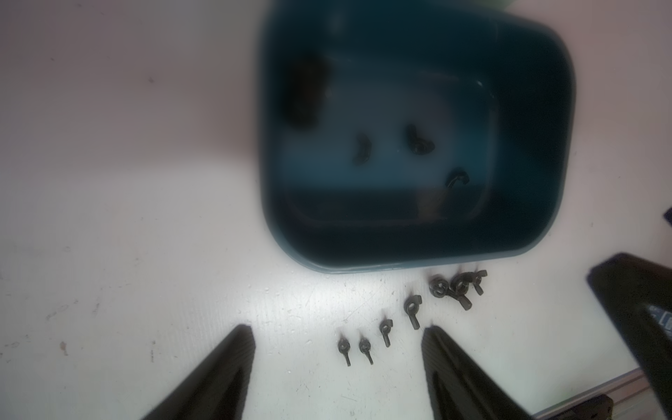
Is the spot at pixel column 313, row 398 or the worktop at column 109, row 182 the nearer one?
worktop at column 109, row 182
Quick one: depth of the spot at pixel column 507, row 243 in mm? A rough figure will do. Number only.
201
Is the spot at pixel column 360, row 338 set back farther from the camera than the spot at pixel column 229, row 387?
Yep
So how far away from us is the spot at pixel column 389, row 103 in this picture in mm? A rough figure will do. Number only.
210
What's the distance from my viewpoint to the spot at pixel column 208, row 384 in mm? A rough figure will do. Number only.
66
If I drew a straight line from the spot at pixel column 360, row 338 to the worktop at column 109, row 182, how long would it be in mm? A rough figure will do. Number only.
244
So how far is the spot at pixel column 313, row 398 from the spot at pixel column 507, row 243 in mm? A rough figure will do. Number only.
228
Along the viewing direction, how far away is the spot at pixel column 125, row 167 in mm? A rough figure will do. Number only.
167
